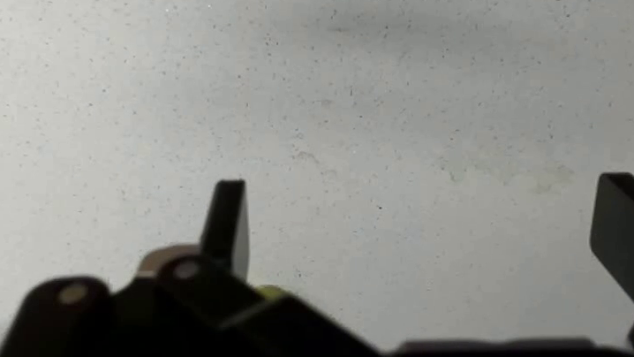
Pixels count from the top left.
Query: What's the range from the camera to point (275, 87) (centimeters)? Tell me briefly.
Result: Around 56.2cm.
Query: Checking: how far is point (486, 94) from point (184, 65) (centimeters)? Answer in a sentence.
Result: I get 26.8cm.
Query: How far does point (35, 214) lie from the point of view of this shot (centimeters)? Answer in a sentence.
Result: The depth is 63.9cm.
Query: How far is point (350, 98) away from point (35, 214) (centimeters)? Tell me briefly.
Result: Around 33.4cm, point to point.
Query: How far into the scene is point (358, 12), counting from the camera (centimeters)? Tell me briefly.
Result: Maybe 52.3cm.
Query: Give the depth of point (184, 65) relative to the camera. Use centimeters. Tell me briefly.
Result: 54.6cm or so.
